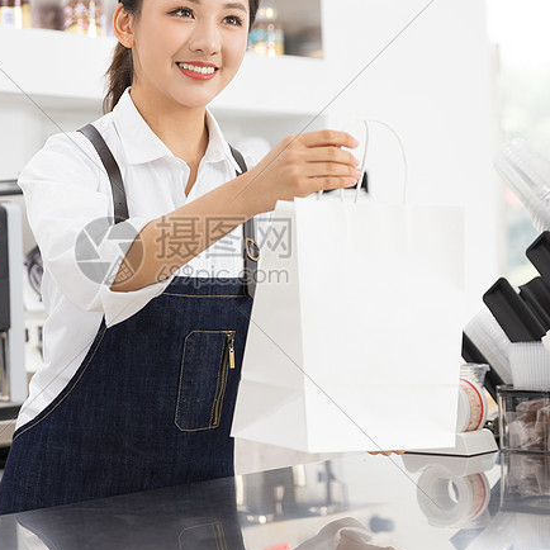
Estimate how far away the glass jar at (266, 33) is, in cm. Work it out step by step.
Edge pixels: (266, 5), (266, 55)
True size ≈ 15.5 cm
Size in pixels = 55 - 5 = 50 px
Focal length ≈ 1060 px
Distance = focal length × true size / size in pixels = 1060 × 15.5 / 50 = 328.6 cm
